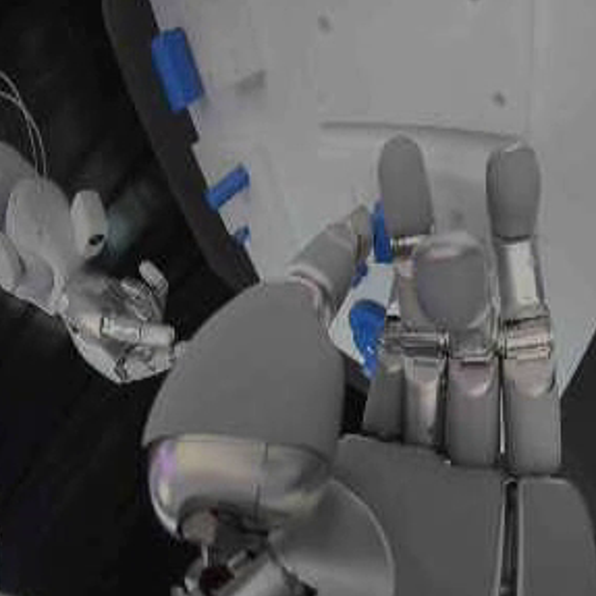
Prompt: Which is the far one, the spot at column 484, row 44 or the spot at column 260, row 75? Format: JSON
Response: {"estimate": "spot at column 260, row 75"}

Prompt: So how much further back is the spot at column 349, row 44 than the spot at column 545, row 71, then (inches)? Round it. Format: JSON
Response: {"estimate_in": 2}

Prompt: Is the spot at column 333, row 156 in excess of 4 inches from the lens? Format: JSON
Response: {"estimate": true}

Prompt: Guess how far the spot at column 447, row 115 is from the lens. In inches, please. Round it. Format: JSON
Response: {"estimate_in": 4}

Prompt: how far is the spot at column 349, row 44 from the spot at column 260, row 75 in real life
In inches, please. Round it. Format: JSON
Response: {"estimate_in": 3}

